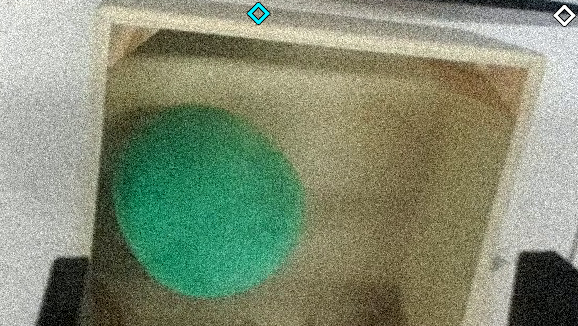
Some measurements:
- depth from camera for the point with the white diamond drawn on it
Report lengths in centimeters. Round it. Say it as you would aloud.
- thirty-one centimetres
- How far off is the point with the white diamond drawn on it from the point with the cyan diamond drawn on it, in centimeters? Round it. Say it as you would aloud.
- twelve centimetres
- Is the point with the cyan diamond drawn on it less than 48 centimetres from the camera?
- yes
